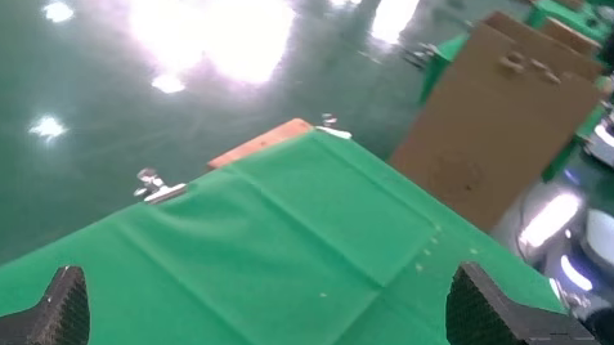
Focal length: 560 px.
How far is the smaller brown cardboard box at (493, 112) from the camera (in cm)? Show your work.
Actual size ≈ 45.6 cm
Opposite edges: (443, 77), (554, 156)
Size in pixels = √((554 - 443)² + (156 - 77)²) = 136 px
Depth = focal length · actual size / size in pixels = 560 · 45.6 / 136 = 187.8 cm
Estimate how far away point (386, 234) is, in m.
1.025
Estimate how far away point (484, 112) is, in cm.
190.5
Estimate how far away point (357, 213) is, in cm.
103.6
